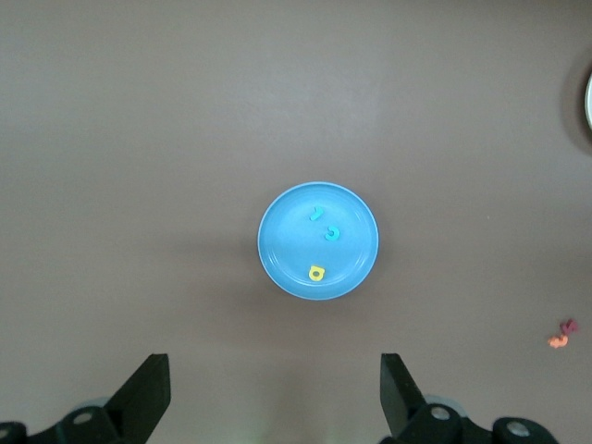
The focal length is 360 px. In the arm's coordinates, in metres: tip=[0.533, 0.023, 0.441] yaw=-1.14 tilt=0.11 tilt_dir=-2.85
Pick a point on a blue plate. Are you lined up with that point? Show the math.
Blue plate: at (317, 240)
Spot straight below the gripper: (296, 210)
Offset right in the image ≈ 0.035 m
Offset up in the image ≈ -0.051 m
Image right, in the arm's axes = (cos(yaw), sin(yaw)) = (cos(-1.14), sin(-1.14)) = (0.418, -0.909)
Image up, in the arm's axes = (-sin(yaw), cos(yaw)) = (0.909, 0.418)
Move = offset right × image right + offset up × image up = 0.035 × (0.418, -0.909) + (-0.051) × (0.909, 0.418) = (-0.032, -0.053) m
Target = tip + move = (0.533, 0.023) + (-0.032, -0.053) = (0.501, -0.030) m
Distance to move = √((-0.032)² + (-0.053)²) = 0.062 m
Lined up (within 0.02 m)? 0.062 ≥ 0.02, so no
